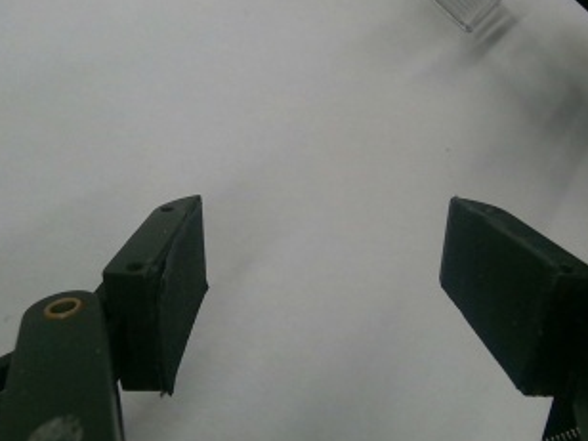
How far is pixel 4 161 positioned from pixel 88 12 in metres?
0.09

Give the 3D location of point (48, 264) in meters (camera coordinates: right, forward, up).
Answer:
(-0.081, 0.135, -0.015)

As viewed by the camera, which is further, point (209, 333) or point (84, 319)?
point (209, 333)

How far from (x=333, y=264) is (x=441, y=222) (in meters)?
0.08

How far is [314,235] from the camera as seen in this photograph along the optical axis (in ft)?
0.60

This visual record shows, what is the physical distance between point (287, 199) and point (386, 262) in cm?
5.5

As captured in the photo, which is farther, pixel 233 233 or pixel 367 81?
pixel 367 81

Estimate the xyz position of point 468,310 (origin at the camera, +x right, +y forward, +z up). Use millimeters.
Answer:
(41, 99, -21)

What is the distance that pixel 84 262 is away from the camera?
140mm

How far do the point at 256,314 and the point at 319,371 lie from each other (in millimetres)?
33

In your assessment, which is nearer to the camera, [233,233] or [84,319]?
[84,319]

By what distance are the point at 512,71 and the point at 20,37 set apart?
33.1cm

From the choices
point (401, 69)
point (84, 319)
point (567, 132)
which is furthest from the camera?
point (567, 132)

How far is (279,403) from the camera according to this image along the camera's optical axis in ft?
0.48

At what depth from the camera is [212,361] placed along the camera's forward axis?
144 mm

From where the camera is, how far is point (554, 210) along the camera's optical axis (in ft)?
0.89

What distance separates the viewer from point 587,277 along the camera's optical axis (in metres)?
0.07

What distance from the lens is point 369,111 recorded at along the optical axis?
0.24 metres

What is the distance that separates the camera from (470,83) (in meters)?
0.30

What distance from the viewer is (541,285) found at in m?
0.07

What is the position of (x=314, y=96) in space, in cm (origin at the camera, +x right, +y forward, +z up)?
(1.1, 22.3, 6.7)

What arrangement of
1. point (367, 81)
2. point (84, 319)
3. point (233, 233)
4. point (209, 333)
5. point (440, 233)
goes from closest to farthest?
point (84, 319) → point (209, 333) → point (233, 233) → point (440, 233) → point (367, 81)

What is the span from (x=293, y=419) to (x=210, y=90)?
0.478ft
